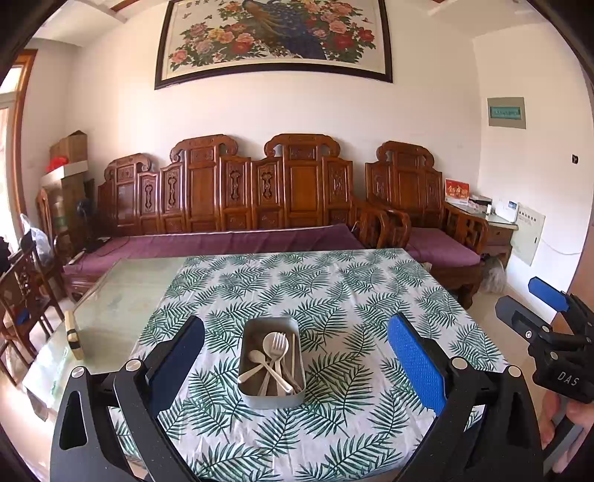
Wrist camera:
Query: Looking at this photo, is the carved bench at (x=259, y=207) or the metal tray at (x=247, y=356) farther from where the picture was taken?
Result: carved bench
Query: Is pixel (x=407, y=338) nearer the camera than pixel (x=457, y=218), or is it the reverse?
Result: pixel (x=407, y=338)
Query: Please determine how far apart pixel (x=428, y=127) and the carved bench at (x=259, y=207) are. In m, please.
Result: 1.50
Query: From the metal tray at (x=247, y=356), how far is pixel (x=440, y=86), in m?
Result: 2.27
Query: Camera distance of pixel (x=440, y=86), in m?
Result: 1.27
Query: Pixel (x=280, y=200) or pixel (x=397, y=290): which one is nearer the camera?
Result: pixel (x=397, y=290)
